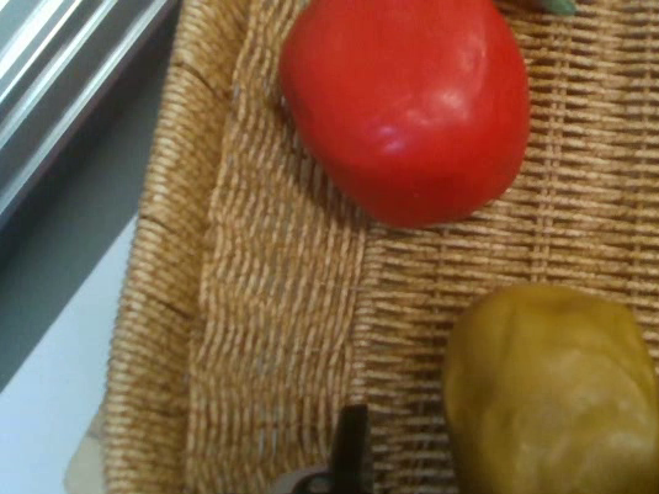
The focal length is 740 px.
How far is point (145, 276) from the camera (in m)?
0.19
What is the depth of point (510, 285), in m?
0.22
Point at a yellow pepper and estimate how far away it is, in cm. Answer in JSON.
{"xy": [557, 413], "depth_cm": 18.4}
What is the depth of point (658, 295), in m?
0.23
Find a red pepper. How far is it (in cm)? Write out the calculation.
Position in the image: (407, 104)
Edge pixels: (291, 113), (527, 113)
Size in the image = 527 - 291 = 236 px
Real size ≈ 6.7 cm
Distance = focal length * real size / size in the image = 740 * 6.7 / 236 = 21.0 cm
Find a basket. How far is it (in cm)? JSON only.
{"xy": [248, 320], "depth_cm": 22.4}
